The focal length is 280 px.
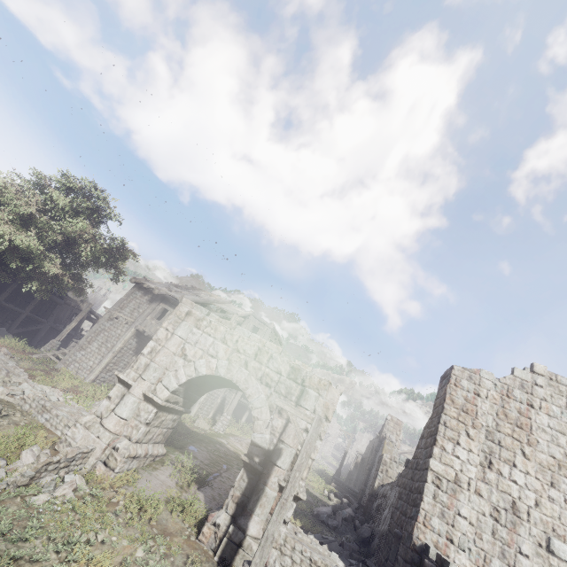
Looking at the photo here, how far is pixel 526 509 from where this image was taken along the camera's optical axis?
8344mm

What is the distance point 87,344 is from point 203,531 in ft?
53.0

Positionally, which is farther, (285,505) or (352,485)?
(352,485)

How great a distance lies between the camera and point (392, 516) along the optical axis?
12.1 meters

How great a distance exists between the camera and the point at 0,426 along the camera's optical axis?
30.5 ft

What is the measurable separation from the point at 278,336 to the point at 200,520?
55.8 feet

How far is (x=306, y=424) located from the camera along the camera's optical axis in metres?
9.67

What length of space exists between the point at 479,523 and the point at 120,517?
1026 centimetres

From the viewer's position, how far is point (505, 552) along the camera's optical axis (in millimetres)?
7953

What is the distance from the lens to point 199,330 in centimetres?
1158

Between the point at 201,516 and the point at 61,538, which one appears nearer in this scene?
the point at 61,538

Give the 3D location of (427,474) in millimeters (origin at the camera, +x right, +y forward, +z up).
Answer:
(4483, 8828, -5945)

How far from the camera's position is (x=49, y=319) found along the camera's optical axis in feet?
91.5

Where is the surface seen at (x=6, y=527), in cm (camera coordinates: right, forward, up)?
(-589, 604, -520)

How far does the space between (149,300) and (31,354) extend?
8.54 m

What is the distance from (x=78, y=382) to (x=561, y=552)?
72.9 ft

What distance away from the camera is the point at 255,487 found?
8.77m

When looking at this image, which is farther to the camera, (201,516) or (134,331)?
(134,331)

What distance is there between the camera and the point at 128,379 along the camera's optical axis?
34.4 feet

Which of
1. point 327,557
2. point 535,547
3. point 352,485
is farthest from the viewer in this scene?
point 352,485

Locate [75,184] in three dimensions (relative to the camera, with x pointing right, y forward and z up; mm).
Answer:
(-15916, 21719, 7568)

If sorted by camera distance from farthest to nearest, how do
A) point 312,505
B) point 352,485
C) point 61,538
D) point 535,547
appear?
1. point 352,485
2. point 312,505
3. point 535,547
4. point 61,538

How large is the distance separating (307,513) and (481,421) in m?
9.71
